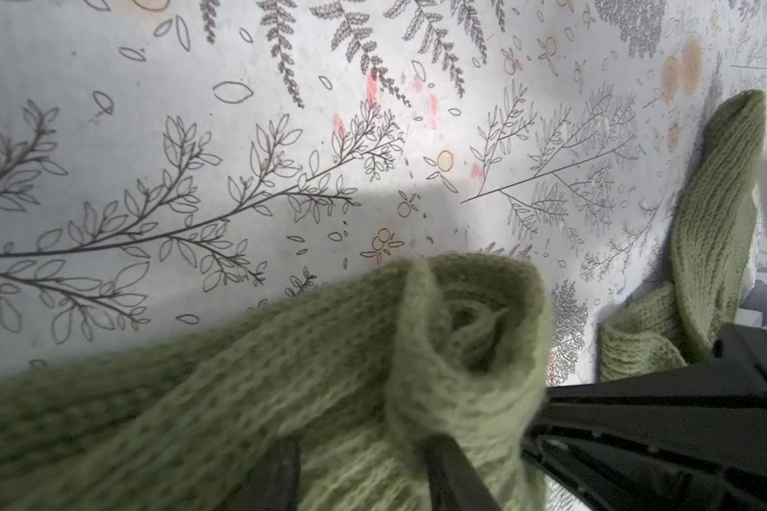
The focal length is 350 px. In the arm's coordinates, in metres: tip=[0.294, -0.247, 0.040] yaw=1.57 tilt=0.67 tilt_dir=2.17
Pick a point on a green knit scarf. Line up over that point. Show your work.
Green knit scarf: at (662, 334)
Going straight down, the gripper lands at: (310, 396)
Gap right in the image ≈ 0.265 m
Gap up in the image ≈ -0.026 m (measured parallel to the ground, though from here the point appears above the landing spot)
Image right, in the arm's axes = (cos(yaw), sin(yaw)) = (cos(1.57), sin(1.57)) = (0.001, 1.000)
Image up, in the arm's axes = (-sin(yaw), cos(yaw)) = (-1.000, 0.001)
Move = gap right × image right + gap up × image up = 0.265 × (0.001, 1.000) + (-0.026) × (-1.000, 0.001) = (0.026, 0.265) m
Target = tip + move = (0.294, -0.247) + (0.026, 0.265) = (0.320, 0.018) m
Distance to move = √(0.026² + 0.265²) = 0.266 m
Lined up to begin with (within 0.02 m)? 0.266 ≥ 0.02, so no
